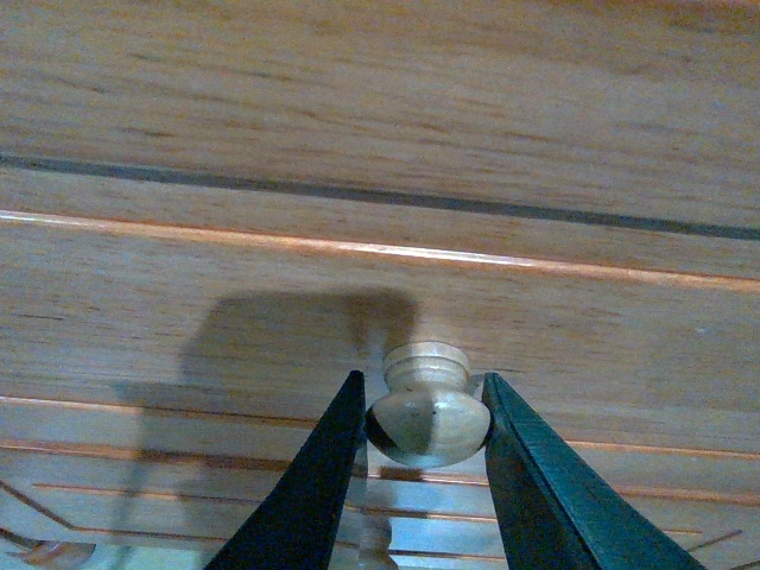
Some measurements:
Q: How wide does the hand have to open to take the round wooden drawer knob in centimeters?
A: It's about 2.0cm across.
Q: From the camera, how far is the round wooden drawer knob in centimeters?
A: Roughly 8.3cm.
